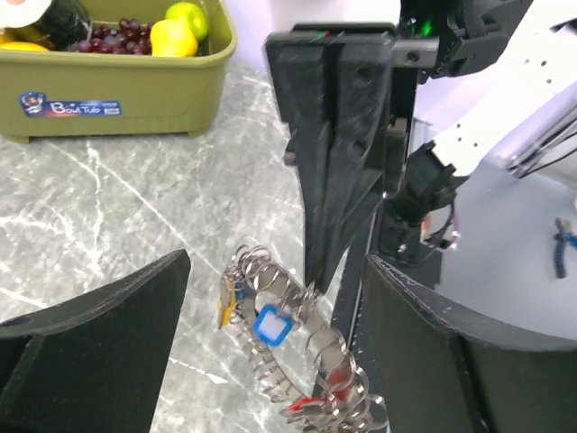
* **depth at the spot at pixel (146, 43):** 0.609 m.
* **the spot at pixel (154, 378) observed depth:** 0.115 m.
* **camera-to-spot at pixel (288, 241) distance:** 0.547 m.
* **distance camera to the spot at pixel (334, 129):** 0.175 m.
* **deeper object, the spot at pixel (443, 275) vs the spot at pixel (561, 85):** The spot at pixel (443, 275).
